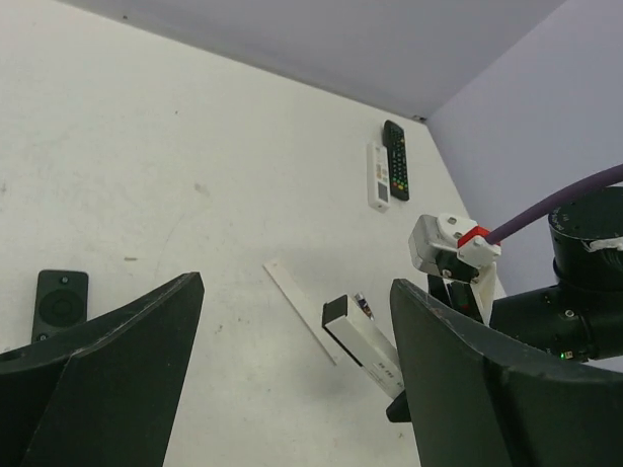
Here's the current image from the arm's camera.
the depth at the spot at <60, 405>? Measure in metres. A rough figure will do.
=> 0.07
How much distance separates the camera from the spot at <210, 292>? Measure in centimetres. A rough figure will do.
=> 43
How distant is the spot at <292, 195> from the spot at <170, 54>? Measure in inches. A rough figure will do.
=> 10
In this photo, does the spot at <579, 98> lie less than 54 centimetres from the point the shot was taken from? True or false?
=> False.
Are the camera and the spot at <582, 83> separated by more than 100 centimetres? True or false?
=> False.
